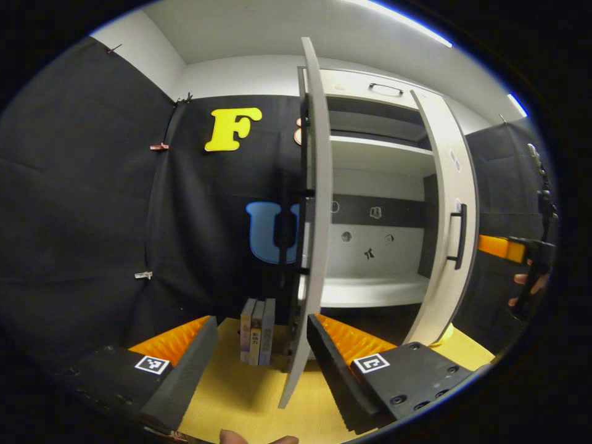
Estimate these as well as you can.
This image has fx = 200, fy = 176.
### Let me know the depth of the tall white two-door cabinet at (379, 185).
The tall white two-door cabinet at (379, 185) sits about 71.0 centimetres away.

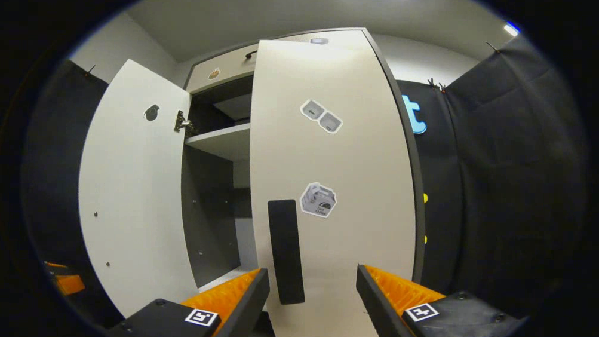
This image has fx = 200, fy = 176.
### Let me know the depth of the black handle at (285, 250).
The black handle at (285, 250) sits about 25.6 centimetres away.

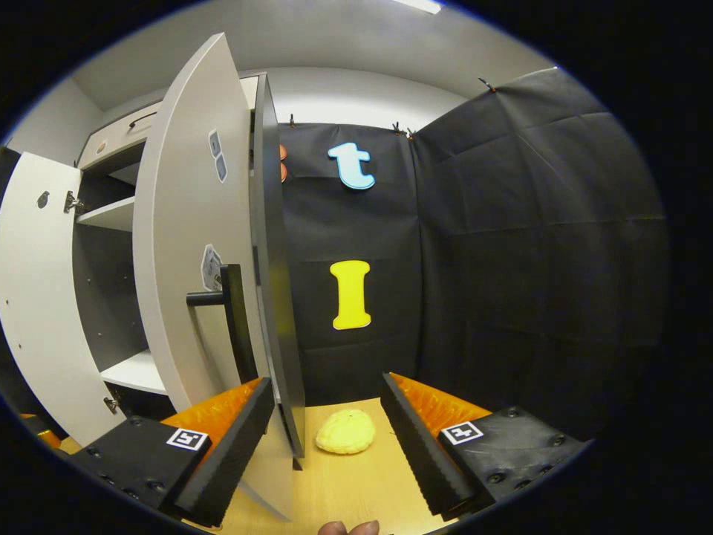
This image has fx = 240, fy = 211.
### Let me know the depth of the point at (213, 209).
The point at (213, 209) sits about 18.1 centimetres away.

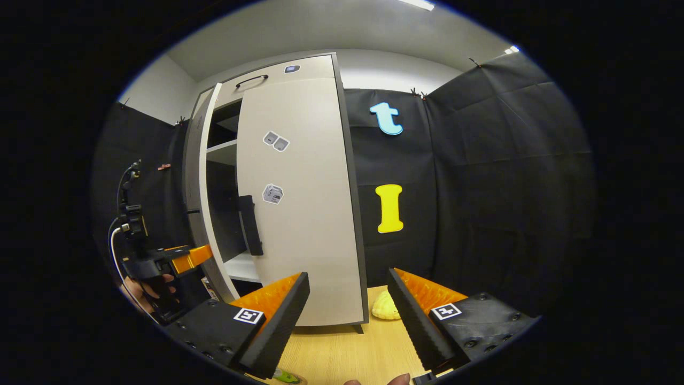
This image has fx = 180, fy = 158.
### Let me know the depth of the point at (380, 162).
The point at (380, 162) sits about 100.5 centimetres away.

